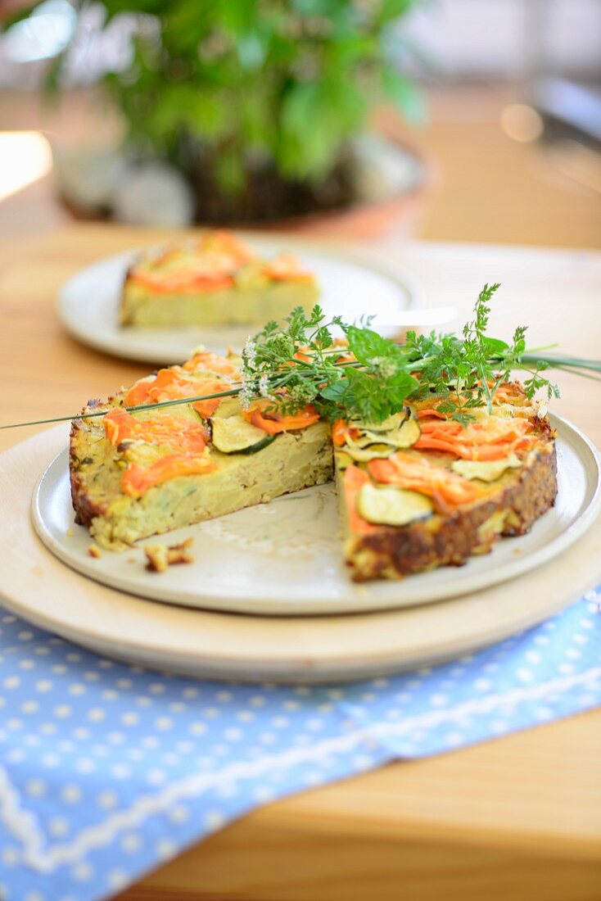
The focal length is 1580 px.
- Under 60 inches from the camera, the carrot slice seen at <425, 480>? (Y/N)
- Y
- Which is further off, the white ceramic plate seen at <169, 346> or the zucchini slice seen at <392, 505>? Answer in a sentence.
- The white ceramic plate sits farther back.
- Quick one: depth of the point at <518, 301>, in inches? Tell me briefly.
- Roughly 43.3 inches from the viewpoint.
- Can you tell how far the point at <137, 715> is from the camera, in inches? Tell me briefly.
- Somewhere near 25.6 inches.
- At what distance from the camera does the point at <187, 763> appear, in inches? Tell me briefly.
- Around 24.5 inches.
